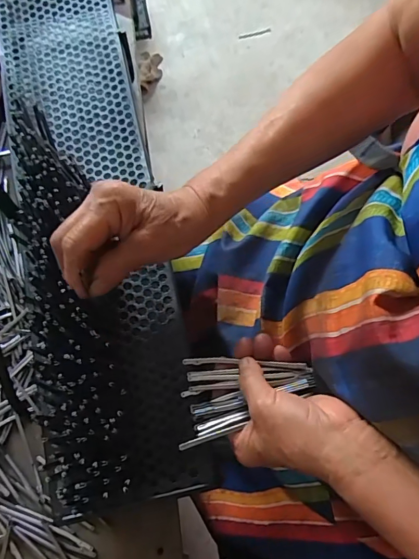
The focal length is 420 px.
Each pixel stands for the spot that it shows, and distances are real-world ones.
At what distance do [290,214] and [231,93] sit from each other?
0.916 m

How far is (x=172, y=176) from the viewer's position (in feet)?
3.844

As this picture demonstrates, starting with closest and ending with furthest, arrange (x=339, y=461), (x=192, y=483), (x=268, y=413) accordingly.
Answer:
(x=339, y=461) < (x=268, y=413) < (x=192, y=483)

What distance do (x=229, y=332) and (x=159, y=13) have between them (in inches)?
49.95

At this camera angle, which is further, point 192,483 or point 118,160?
point 118,160

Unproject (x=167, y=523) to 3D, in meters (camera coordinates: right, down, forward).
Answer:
(-0.043, 0.250, 0.404)

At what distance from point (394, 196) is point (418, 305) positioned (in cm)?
10.4

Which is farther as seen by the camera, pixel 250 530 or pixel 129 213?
pixel 250 530

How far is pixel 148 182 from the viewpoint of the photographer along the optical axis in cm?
45.4

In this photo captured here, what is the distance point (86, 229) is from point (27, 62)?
339 millimetres

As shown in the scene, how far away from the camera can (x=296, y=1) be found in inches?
55.58

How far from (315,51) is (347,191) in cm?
109.5

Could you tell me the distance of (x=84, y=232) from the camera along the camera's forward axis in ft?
0.974

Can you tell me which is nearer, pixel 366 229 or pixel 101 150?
pixel 366 229

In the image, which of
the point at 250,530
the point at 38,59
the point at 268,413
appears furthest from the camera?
the point at 38,59

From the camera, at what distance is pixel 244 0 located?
1409mm

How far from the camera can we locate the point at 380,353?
261 millimetres

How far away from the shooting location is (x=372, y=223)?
310 millimetres

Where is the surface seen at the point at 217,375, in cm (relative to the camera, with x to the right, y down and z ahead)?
(0.7, 8.4, 35.3)

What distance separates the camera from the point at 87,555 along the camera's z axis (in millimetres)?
384

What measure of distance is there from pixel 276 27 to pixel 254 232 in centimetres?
114.4

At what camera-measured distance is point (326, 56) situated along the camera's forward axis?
0.342m

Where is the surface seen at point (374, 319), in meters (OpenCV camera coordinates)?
(0.105, 0.027, 0.267)
